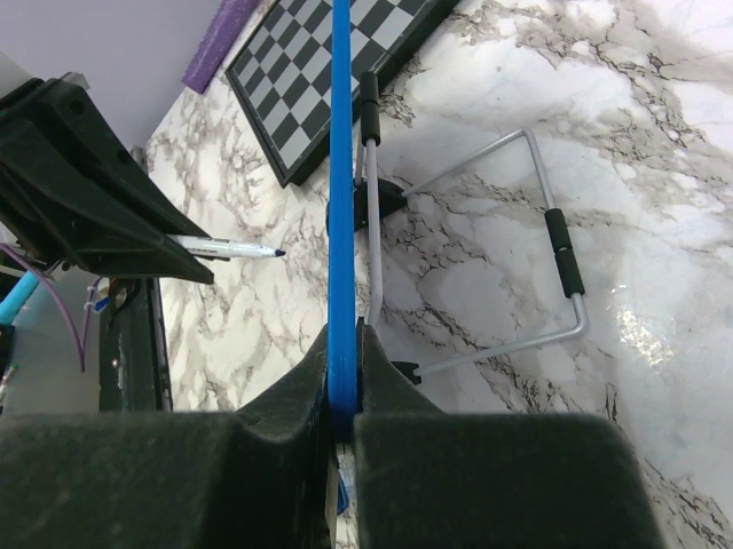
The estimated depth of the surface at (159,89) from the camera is 0.82 meters.
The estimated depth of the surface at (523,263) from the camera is 0.28 meters.
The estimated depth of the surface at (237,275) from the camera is 0.48 meters.
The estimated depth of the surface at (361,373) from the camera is 0.10 meters.
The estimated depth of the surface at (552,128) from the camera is 0.29 meters.
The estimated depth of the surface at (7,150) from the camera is 0.21 meters.
